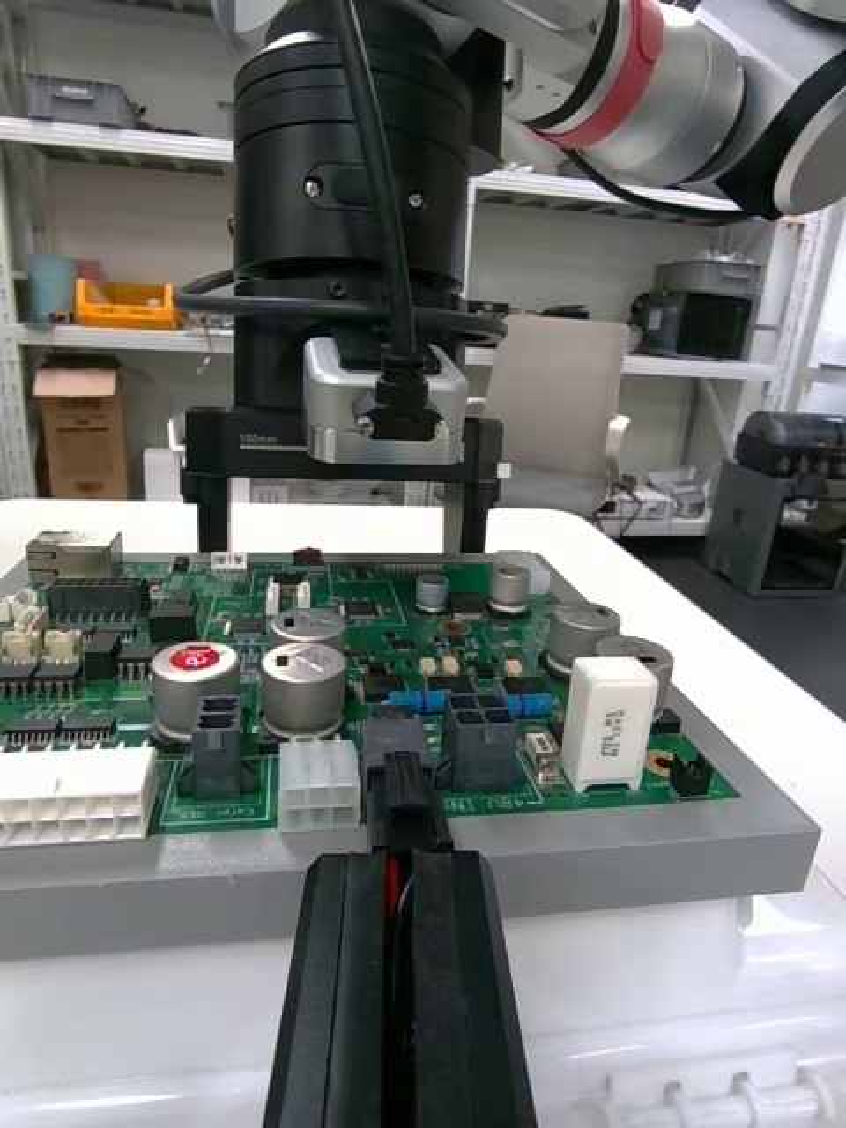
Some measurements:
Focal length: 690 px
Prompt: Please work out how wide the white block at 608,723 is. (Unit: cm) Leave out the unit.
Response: 1.7

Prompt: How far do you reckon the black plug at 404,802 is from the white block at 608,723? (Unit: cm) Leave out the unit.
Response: 4.5

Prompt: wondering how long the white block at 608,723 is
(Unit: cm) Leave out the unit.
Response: 2.6

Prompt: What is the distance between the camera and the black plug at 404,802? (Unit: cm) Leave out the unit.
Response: 11.6

